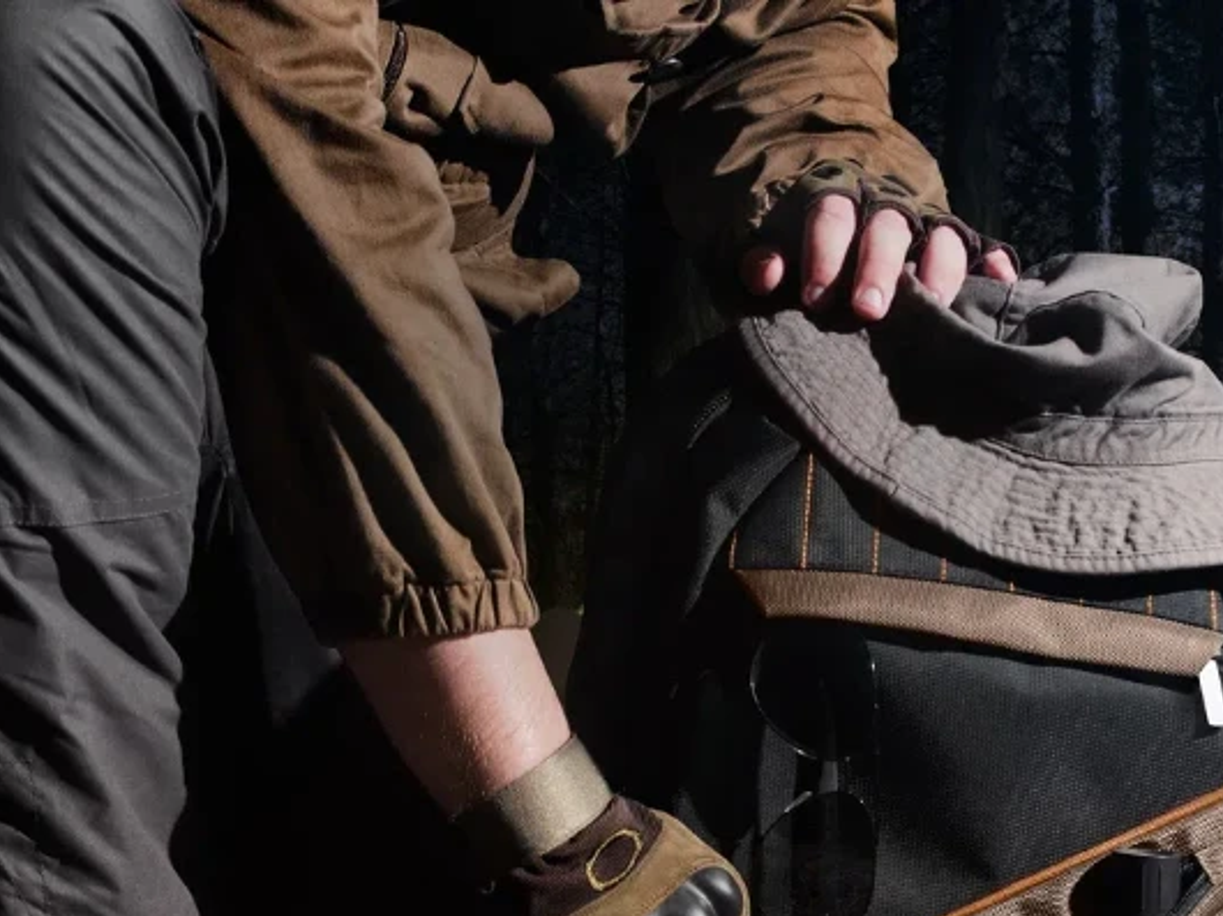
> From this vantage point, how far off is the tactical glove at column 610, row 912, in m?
Approx. 1.084 m
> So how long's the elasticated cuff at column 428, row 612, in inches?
Approx. 3.9 in
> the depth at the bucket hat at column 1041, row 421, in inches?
Approx. 47.8 in
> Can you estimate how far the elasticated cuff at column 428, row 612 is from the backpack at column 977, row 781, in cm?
Approx. 27.5 cm
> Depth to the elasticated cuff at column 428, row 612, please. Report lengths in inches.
Approx. 42.1 in
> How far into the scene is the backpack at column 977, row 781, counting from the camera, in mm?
Approx. 1158 mm
